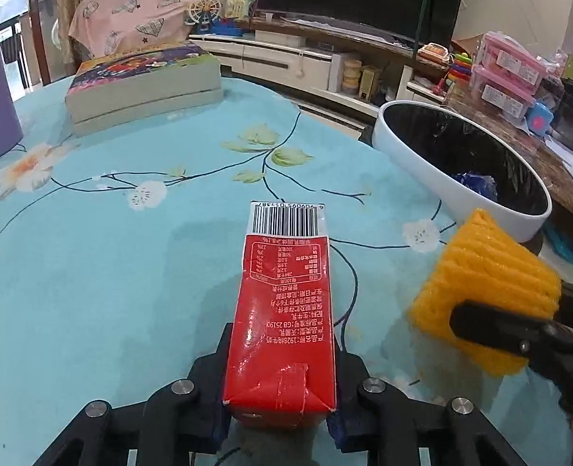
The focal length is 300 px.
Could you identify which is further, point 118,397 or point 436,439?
point 118,397

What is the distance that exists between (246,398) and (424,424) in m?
0.050

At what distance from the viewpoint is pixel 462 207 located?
0.590ft

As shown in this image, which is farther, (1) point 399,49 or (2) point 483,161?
(1) point 399,49

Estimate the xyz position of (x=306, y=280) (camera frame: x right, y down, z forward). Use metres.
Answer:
(0.007, 0.015, 0.097)

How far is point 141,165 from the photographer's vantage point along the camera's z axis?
0.667 feet

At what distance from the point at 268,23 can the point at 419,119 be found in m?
1.373

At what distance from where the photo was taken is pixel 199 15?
146.2 centimetres

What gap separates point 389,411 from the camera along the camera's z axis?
6.6 centimetres

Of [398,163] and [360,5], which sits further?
[360,5]

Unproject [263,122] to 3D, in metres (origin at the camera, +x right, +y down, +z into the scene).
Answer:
(-0.020, -0.101, 0.262)

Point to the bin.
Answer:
[460, 177]

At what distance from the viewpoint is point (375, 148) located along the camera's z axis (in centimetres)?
24.1

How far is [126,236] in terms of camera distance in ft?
0.506

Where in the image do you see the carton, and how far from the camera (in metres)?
(285, 311), 0.090 metres

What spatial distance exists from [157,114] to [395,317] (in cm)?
27.3

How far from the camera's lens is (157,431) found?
5.6cm

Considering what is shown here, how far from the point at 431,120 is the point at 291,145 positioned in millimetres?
188

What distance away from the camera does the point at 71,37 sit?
4.502 feet
